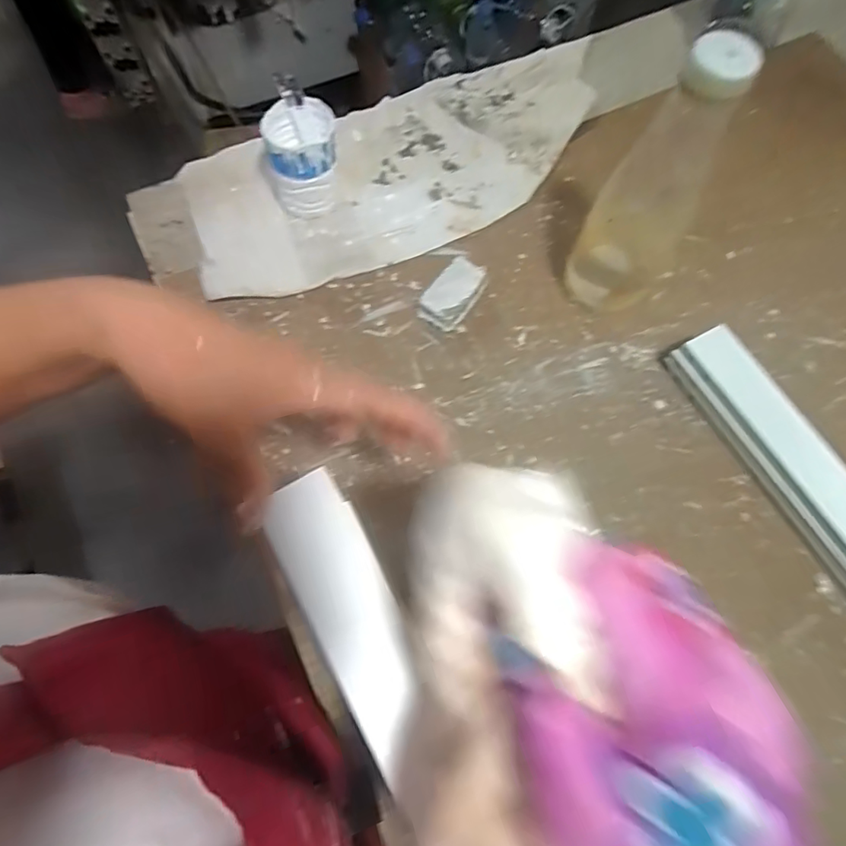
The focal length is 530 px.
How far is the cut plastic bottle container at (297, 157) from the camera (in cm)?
50.7
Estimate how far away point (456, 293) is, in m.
0.48
